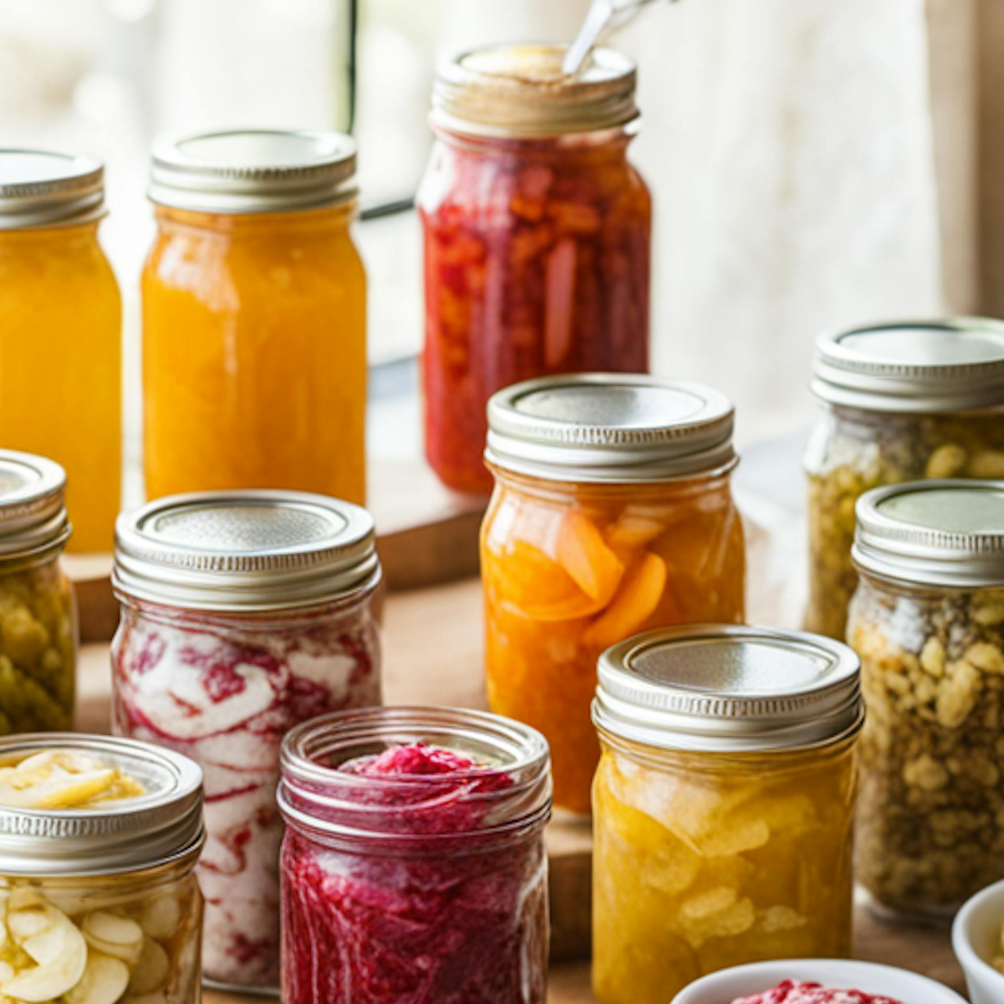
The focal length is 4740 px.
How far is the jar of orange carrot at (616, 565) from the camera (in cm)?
140.8
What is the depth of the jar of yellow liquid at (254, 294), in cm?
150.0
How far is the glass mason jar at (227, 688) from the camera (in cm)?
135.8
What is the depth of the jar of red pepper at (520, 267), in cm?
152.4
